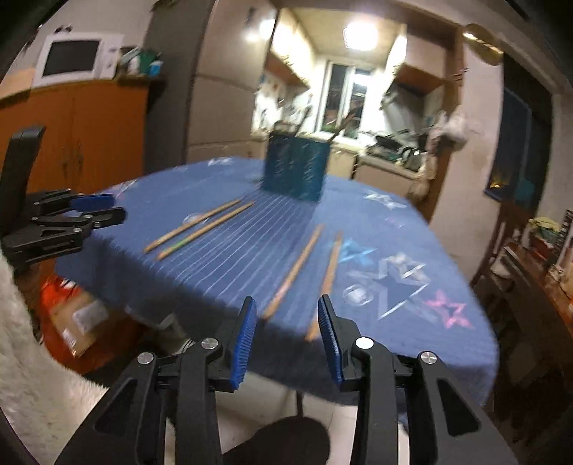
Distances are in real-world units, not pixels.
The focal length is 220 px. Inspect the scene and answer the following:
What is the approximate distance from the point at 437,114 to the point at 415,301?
1.854 metres

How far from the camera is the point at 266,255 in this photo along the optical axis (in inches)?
10.38

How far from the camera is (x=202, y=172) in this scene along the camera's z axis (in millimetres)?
592

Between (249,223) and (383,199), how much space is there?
0.501 m

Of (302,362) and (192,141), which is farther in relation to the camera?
(192,141)

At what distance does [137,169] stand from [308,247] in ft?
3.411

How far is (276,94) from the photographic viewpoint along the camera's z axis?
8.810 ft

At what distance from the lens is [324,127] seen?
3183 mm

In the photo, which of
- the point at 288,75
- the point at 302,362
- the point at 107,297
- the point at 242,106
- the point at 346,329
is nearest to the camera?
the point at 346,329

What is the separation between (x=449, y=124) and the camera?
36.80 inches

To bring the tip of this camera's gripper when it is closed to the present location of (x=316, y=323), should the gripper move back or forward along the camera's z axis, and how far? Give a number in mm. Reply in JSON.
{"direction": "forward", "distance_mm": 46}

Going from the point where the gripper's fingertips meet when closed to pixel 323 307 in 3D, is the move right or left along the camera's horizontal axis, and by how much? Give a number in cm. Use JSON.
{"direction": "right", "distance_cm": 1.8}

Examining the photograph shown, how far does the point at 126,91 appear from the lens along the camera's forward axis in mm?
613

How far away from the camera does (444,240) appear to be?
1288 mm

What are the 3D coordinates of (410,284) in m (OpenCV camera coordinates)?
(0.166, 0.053, 0.254)

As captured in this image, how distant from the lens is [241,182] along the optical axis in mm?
539

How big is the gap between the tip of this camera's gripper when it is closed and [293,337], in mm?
63

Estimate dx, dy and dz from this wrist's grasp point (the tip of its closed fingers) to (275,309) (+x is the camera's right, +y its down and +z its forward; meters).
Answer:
(-0.009, 0.021, 0.058)

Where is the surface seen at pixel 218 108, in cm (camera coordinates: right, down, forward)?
(-33.9, -69.4, 93.8)

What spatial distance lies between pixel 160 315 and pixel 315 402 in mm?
769

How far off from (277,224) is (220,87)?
3.180 ft

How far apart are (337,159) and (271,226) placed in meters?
2.863

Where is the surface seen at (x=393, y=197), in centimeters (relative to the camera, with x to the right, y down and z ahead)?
(39.6, -16.9, 72.6)

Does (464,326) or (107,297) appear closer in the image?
(464,326)

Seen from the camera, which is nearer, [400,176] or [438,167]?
[438,167]

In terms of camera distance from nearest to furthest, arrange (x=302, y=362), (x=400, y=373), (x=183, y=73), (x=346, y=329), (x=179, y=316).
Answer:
(x=400, y=373)
(x=346, y=329)
(x=302, y=362)
(x=179, y=316)
(x=183, y=73)

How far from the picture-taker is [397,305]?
0.703 feet
